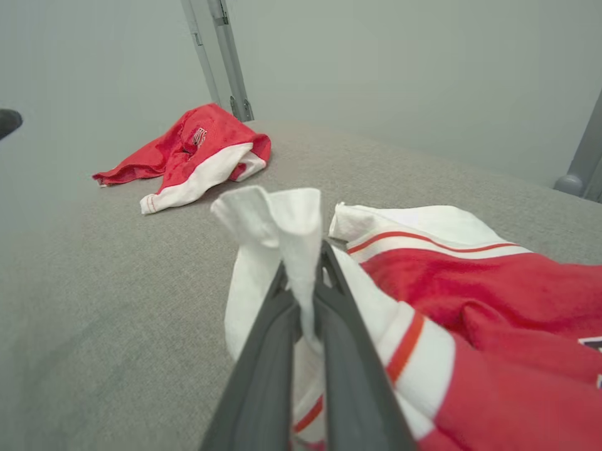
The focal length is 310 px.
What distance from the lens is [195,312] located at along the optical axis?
24.1 cm

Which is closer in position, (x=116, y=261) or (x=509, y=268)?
(x=509, y=268)

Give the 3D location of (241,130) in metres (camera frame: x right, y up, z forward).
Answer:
(-0.079, 0.127, 0.413)

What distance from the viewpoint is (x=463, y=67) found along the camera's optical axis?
0.565m

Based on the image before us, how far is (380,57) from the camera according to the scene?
675 mm

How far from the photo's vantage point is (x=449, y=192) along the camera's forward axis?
1.025 ft

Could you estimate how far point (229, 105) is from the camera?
44.25 inches

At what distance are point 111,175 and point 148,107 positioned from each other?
0.610m

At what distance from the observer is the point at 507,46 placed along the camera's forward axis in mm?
499

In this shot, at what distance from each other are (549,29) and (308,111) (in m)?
0.599

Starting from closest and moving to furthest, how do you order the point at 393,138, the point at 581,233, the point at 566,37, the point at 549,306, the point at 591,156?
1. the point at 549,306
2. the point at 581,233
3. the point at 566,37
4. the point at 591,156
5. the point at 393,138

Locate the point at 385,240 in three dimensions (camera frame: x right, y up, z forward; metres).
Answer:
(0.059, -0.010, 0.215)

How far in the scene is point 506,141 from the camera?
57.5cm

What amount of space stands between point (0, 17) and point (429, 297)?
3.283 feet

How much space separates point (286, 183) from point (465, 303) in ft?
0.756

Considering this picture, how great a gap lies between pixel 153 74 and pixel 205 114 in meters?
0.633

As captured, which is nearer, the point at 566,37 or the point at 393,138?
the point at 566,37

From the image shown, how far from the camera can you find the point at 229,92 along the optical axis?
110.6cm

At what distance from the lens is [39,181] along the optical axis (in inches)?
32.48

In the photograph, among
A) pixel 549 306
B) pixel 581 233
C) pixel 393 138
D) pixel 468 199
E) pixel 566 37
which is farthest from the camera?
pixel 393 138

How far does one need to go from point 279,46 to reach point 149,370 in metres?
0.909

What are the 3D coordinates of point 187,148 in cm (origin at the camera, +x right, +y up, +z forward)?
(-16.4, 11.1, 44.8)

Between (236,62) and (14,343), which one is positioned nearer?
(14,343)
